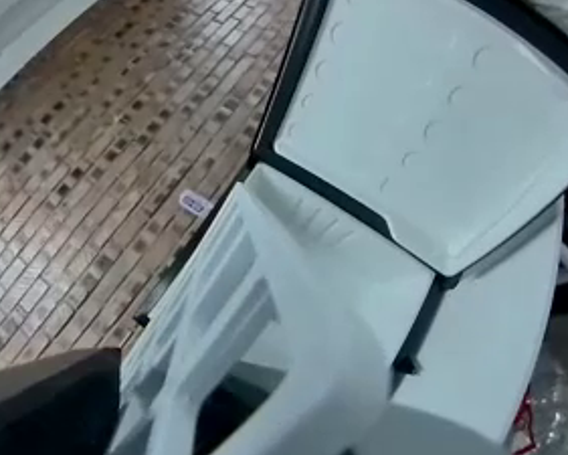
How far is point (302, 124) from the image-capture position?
1.689 ft

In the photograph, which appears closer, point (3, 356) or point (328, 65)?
point (328, 65)

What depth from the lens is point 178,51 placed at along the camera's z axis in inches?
43.96

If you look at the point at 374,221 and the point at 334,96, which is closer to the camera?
the point at 334,96

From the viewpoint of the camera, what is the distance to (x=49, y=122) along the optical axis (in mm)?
894

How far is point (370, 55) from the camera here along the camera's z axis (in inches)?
15.53

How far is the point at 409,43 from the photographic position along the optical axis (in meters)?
0.37

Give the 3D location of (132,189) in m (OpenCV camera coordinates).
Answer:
(-0.483, -0.126, 0.901)

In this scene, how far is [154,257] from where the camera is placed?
860mm

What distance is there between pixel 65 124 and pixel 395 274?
3.848ft

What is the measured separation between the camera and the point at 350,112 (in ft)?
1.53

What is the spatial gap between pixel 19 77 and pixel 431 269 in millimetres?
1654

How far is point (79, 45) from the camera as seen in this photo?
1032 millimetres

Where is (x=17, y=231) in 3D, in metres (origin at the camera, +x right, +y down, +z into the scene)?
(-0.878, 0.029, 0.757)

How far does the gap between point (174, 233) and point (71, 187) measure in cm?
41.1

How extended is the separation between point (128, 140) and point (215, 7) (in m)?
0.84

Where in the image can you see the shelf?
(253, 344)
